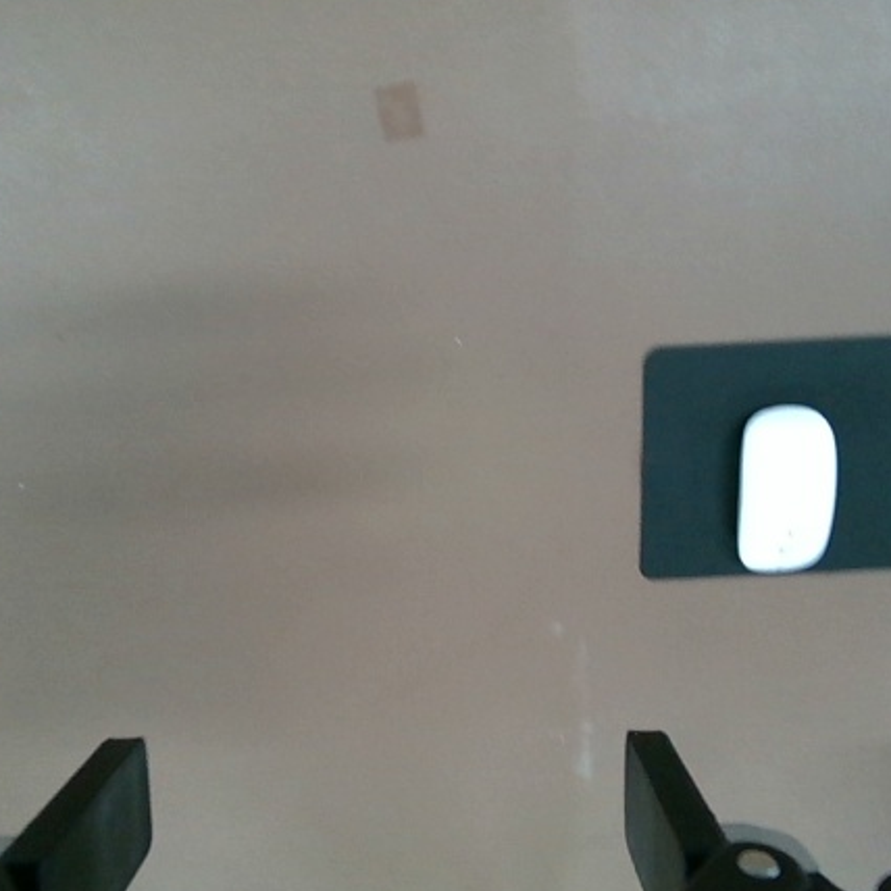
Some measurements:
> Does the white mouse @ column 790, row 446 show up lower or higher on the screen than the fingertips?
Higher
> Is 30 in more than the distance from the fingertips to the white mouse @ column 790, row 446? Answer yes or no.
Yes
